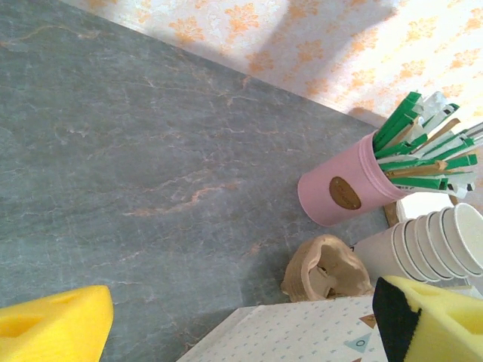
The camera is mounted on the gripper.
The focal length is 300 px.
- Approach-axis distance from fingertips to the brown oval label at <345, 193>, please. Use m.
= 0.319
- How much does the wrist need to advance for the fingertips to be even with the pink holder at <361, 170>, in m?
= 0.305
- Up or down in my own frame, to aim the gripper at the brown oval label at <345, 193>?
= down
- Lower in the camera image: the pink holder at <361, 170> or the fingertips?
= the fingertips
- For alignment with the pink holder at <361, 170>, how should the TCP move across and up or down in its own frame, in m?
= 0.164 right, 0.090 down
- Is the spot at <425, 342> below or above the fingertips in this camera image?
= below
